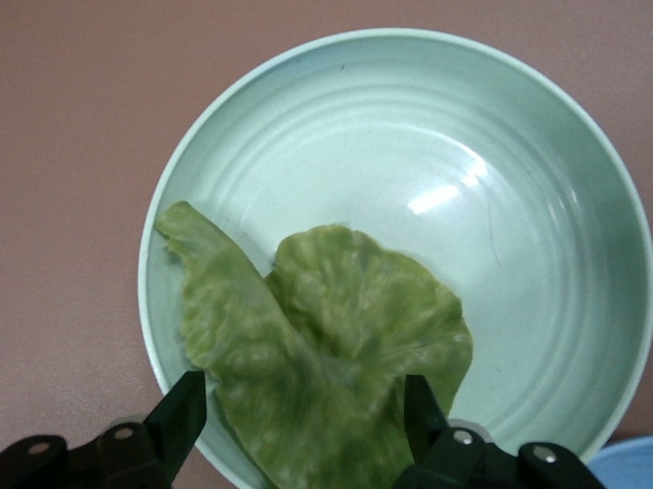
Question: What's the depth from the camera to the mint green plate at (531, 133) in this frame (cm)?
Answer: The depth is 18.1 centimetres.

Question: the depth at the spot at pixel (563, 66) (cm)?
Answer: 19.9 centimetres or so.

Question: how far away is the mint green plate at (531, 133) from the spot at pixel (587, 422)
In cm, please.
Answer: I'd say 12.5 centimetres.

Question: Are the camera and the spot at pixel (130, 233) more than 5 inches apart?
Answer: yes

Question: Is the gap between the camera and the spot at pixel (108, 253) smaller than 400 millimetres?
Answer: yes

